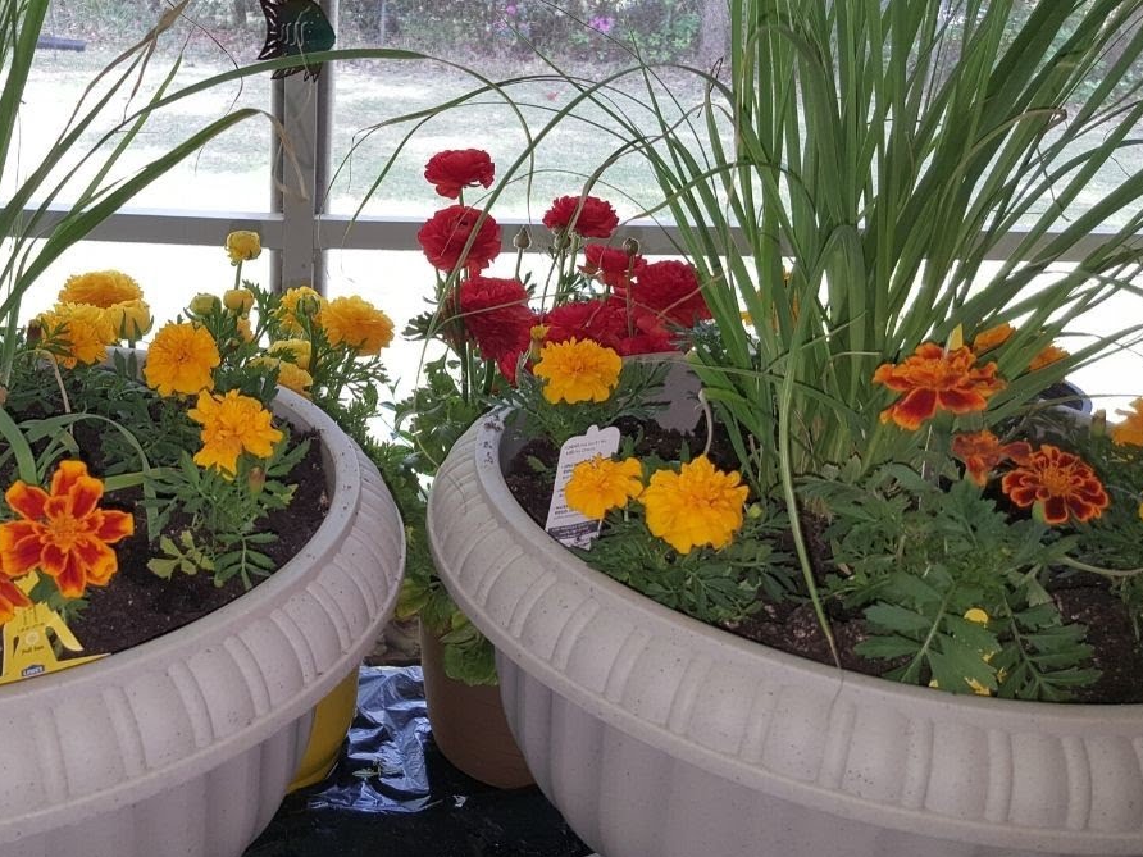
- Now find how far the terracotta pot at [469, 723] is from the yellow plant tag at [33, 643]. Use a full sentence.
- Measured in 3D, the distance from the yellow plant tag at [33, 643] to the terracotta pot at [469, 723] is 37.7 cm.
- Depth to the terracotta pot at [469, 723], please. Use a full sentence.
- The terracotta pot at [469, 723] has a depth from the camera of 98.5 cm.
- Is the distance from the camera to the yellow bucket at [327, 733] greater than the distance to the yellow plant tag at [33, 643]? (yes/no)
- yes
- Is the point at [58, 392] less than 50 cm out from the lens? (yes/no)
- no
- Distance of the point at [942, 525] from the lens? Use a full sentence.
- The camera is separated from the point at [942, 525] by 70.4 cm.
